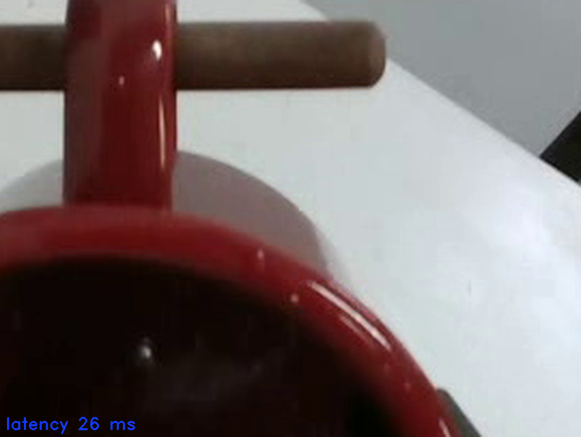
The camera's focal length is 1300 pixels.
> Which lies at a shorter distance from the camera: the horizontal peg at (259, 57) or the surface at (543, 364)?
the horizontal peg at (259, 57)
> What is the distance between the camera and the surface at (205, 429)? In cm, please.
22.1 centimetres
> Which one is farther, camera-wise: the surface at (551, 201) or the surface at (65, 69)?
the surface at (551, 201)
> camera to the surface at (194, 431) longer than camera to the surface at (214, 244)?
yes
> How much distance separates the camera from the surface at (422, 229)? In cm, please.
62.7 centimetres
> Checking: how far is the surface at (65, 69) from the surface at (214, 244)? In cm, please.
3.7 centimetres
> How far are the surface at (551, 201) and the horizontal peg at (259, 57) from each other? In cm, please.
53.3 centimetres
